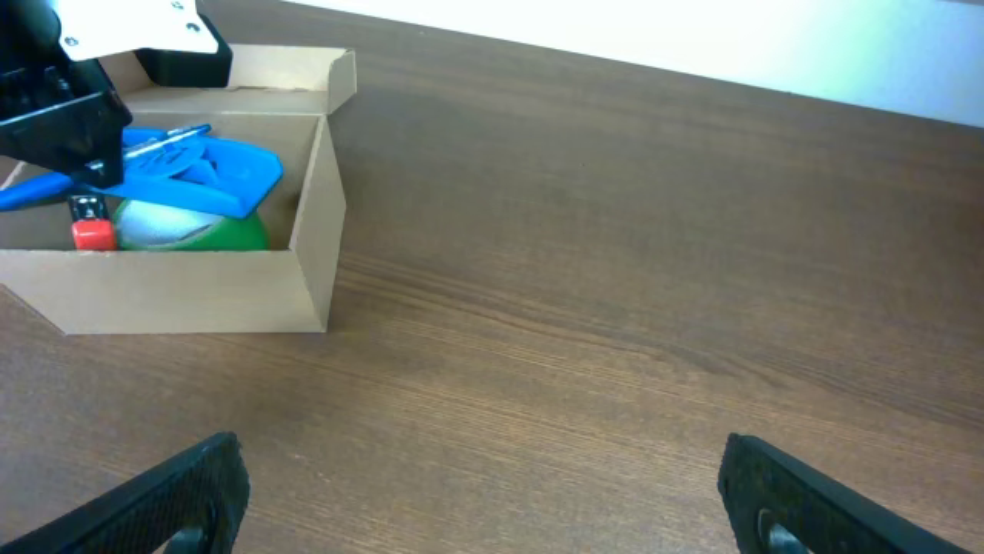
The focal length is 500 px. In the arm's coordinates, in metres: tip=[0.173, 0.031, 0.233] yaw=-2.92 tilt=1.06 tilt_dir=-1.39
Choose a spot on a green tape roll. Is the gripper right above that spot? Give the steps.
Green tape roll: at (159, 228)
Where the gripper would land: below the picture
Gap right in the picture ≈ -0.217 m
Gap up in the picture ≈ 0.197 m
Picture right, in the arm's axes = (cos(yaw), sin(yaw)) = (cos(-2.92), sin(-2.92)) = (-0.976, -0.220)
Picture up, in the arm's axes = (-sin(yaw), cos(yaw)) = (0.220, -0.976)
Move = gap right · picture right + gap up · picture up = -0.217 · (-0.976, -0.220) + 0.197 · (0.220, -0.976) = (0.255, -0.145) m
Target = tip + move = (0.173, 0.031) + (0.255, -0.145) = (0.428, -0.114) m
Length of the move = √(0.255² + (-0.145)²) = 0.293 m
Lined up (within 0.02 m)? 0.293 ≥ 0.02, so no
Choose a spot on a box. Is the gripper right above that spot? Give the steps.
Box: at (97, 291)
Where the gripper would land: below the picture
Gap right in the picture ≈ -0.244 m
Gap up in the picture ≈ 0.151 m
Picture right, in the arm's axes = (cos(yaw), sin(yaw)) = (cos(-2.92), sin(-2.92)) = (-0.976, -0.220)
Picture up, in the arm's axes = (-sin(yaw), cos(yaw)) = (0.220, -0.976)
Move = gap right · picture right + gap up · picture up = -0.244 · (-0.976, -0.220) + 0.151 · (0.220, -0.976) = (0.271, -0.094) m
Target = tip + move = (0.173, 0.031) + (0.271, -0.094) = (0.444, -0.063) m
Length of the move = √(0.271² + (-0.094)²) = 0.287 m
Lined up (within 0.02 m)? 0.287 ≥ 0.02, so no
